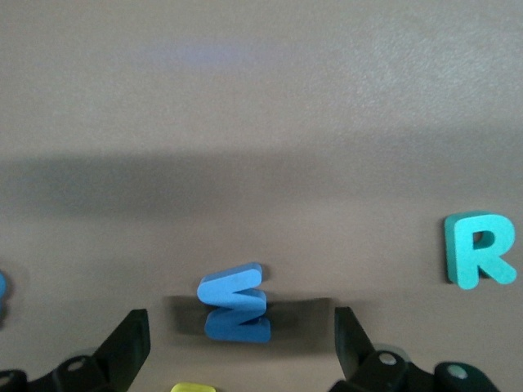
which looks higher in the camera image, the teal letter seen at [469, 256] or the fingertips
the teal letter seen at [469, 256]

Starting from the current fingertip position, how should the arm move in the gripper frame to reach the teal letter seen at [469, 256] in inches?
4.0 right; 1.4 up; 0.9 back

